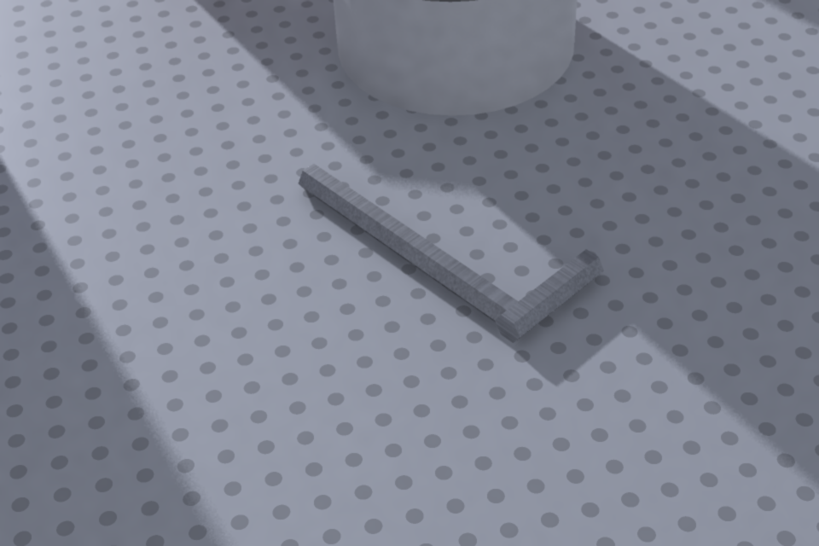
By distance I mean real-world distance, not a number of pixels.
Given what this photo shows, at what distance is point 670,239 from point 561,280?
39mm

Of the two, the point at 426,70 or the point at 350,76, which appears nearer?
the point at 426,70

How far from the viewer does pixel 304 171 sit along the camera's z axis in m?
0.358

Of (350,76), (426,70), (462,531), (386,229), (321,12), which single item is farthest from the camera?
(321,12)

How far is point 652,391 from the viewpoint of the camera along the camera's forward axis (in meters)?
0.307

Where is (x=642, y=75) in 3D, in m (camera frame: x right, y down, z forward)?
(0.072, -0.061, 0.396)

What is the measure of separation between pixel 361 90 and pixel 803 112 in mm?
133

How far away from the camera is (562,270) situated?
327mm

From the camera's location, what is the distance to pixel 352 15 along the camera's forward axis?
1.244 ft

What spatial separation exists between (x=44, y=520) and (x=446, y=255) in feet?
0.389

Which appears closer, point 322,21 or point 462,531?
point 462,531

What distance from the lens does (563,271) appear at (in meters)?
0.327

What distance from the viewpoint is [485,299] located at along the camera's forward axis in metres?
0.322

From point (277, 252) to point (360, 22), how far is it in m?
0.078

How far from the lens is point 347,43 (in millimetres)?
391

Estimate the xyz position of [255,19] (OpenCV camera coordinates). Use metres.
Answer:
(-0.051, -0.084, 0.426)

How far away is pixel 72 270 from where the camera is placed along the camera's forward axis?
34.4 cm
